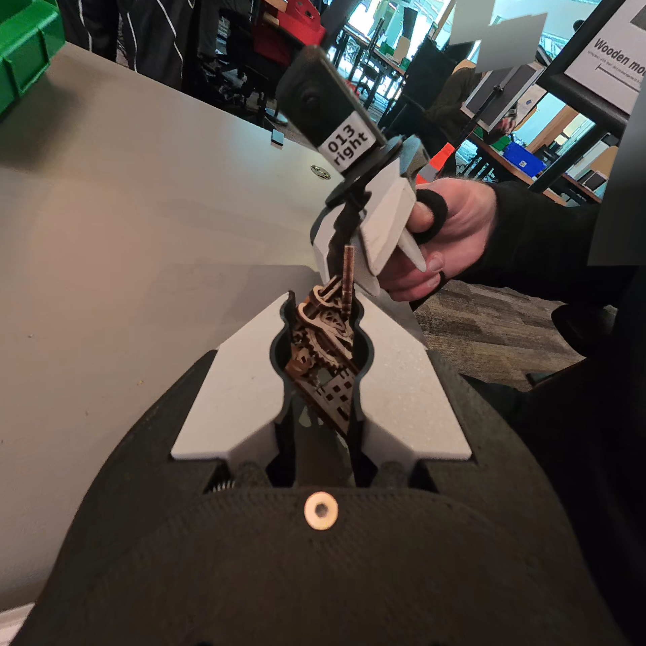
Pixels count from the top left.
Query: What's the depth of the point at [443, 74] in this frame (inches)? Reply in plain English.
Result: The depth of the point at [443, 74] is 80.6in.
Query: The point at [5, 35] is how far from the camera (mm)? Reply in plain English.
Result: Along the camera's viewing axis, the point at [5, 35] is 190mm out.
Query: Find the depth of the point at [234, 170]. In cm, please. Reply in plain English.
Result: From the viewpoint of this photo, the point at [234, 170] is 31.8cm away.
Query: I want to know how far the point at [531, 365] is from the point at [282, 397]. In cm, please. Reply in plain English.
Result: The vector from the point at [531, 365] to the point at [282, 397] has a length of 229.6cm.
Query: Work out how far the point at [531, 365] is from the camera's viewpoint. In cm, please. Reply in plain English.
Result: The camera sees the point at [531, 365] at a depth of 185.0cm.
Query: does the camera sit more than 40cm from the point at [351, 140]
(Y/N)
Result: N
